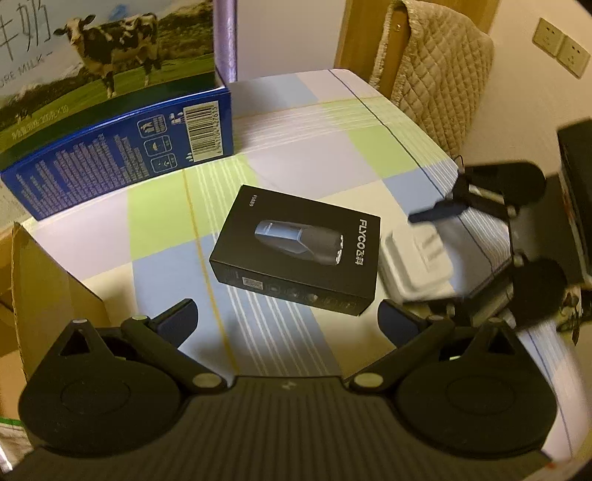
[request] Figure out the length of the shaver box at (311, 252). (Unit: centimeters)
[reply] Approx. 12.5 centimeters
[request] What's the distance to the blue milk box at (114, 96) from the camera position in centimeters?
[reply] Approx. 19.1 centimeters
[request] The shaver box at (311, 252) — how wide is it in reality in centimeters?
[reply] Approx. 8.4 centimeters
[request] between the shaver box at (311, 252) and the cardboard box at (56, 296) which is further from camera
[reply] The shaver box
